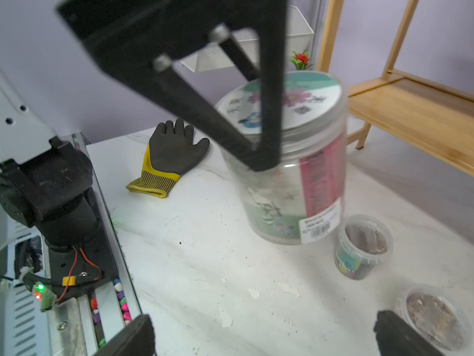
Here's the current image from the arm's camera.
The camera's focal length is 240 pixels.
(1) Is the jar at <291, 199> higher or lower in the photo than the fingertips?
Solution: The jar at <291, 199> is higher in the photo.
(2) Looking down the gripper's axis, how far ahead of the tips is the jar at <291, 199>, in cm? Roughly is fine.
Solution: That'd be 6 cm.
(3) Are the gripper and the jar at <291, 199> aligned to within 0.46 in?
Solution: No.
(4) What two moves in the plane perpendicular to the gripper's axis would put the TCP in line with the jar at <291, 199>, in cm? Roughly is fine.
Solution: Move the gripper 2 cm right and 2 cm up.
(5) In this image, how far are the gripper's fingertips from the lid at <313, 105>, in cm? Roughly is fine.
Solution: approx 10 cm
